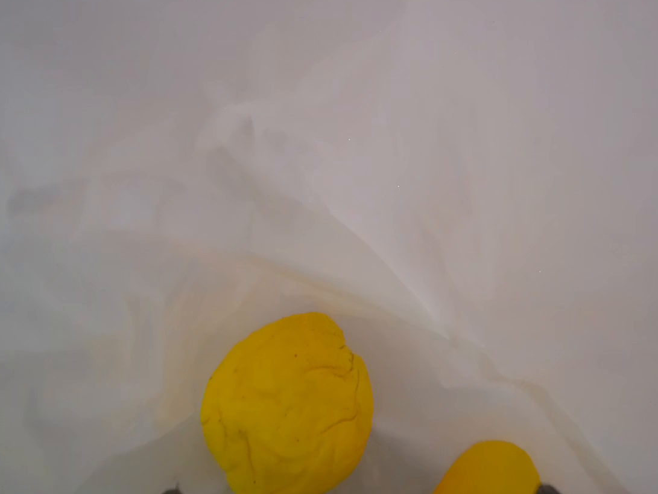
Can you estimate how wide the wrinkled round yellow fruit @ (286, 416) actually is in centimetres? about 6.7 centimetres
